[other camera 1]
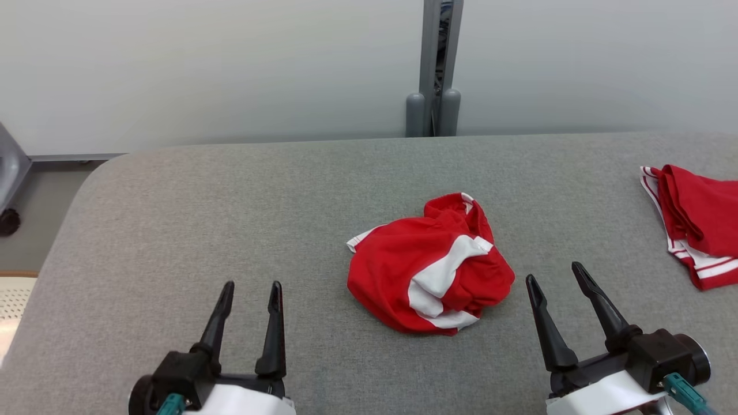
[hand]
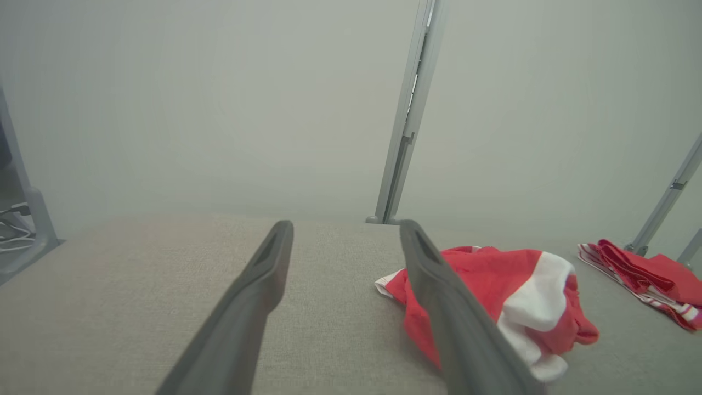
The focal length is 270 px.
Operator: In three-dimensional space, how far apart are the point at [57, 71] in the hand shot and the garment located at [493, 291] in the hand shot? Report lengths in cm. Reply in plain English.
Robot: Somewhere around 96.1 centimeters.
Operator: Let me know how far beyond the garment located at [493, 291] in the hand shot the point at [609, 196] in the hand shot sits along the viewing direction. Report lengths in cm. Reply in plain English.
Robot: 65.1 centimeters more distance.
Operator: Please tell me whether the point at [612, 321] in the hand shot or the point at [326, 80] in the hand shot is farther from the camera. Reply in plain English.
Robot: The point at [326, 80] in the hand shot is the more distant one.
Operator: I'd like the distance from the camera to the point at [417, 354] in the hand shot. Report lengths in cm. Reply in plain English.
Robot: Its depth is about 24.5 centimeters.
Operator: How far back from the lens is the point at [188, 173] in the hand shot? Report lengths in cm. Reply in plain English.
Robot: 72.0 centimeters or so.
